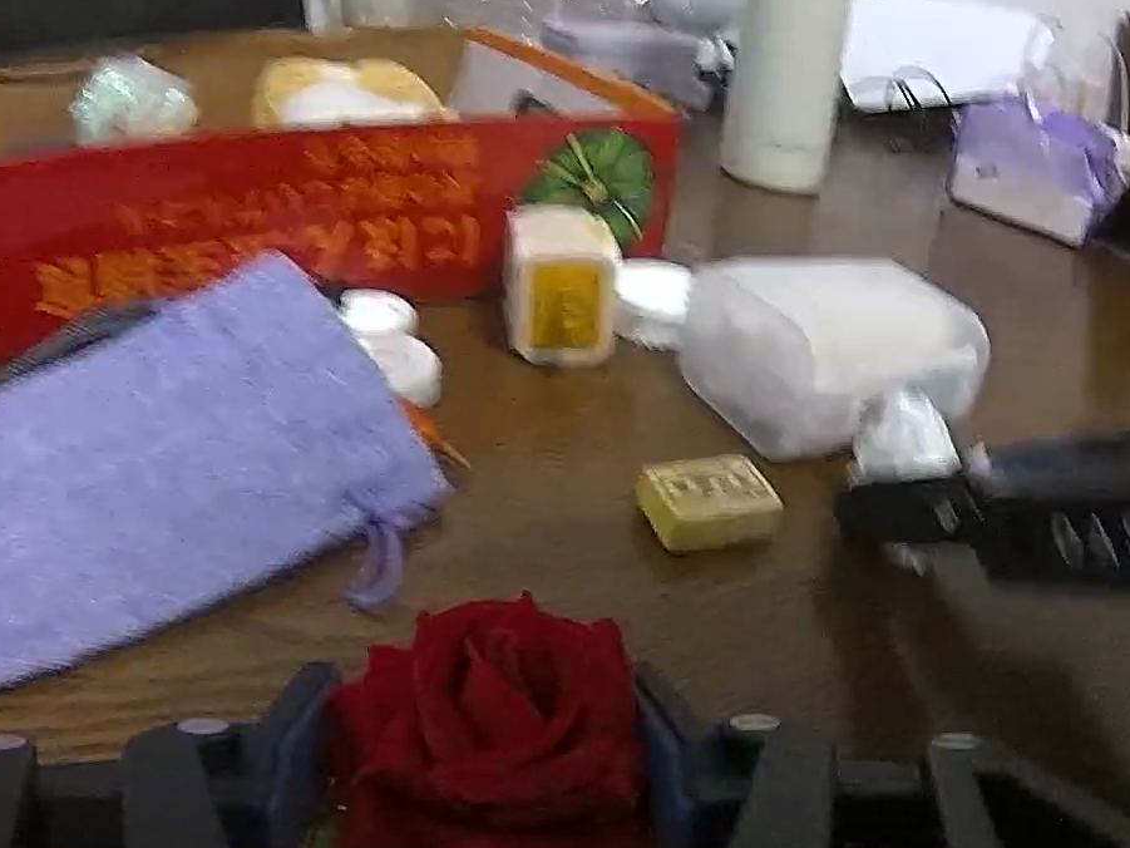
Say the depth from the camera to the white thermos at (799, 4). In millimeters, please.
446 millimeters
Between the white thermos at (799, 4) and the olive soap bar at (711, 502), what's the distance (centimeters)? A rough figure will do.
36 centimeters
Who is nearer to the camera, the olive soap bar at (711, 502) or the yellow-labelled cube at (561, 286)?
the olive soap bar
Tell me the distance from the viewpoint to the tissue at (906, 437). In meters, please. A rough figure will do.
0.23 meters
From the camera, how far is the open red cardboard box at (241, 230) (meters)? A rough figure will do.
0.29 meters
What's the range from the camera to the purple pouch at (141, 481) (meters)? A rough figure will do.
0.22 meters
